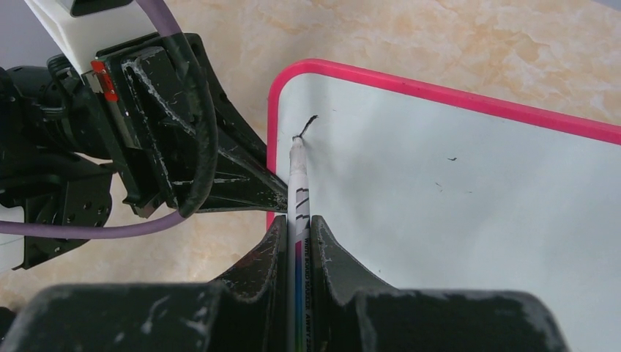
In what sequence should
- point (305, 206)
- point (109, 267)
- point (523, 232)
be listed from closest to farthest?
1. point (305, 206)
2. point (523, 232)
3. point (109, 267)

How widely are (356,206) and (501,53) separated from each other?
291 mm

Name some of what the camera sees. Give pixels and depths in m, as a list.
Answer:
- whiteboard (454, 198): 0.168 m
- tabletop (410, 37): 0.372 m
- marker (299, 183): 0.150 m

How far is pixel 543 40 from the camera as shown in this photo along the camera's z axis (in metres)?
0.35

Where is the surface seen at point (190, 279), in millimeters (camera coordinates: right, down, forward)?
(-142, 119, 371)

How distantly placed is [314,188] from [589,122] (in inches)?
5.21

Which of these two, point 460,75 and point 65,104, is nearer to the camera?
point 65,104

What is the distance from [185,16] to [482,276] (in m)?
0.46

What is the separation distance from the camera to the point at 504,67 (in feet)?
1.14

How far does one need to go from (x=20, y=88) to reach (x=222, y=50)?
0.26 meters

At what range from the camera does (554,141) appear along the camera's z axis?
133 mm

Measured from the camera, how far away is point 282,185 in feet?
0.64

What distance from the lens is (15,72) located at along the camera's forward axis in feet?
0.66

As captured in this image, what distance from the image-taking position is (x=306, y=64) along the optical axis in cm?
15.0

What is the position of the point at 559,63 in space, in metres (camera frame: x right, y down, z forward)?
(0.270, -0.124, 0.339)

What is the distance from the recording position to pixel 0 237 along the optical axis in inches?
7.51

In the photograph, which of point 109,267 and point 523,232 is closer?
point 523,232

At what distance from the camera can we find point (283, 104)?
0.551 ft
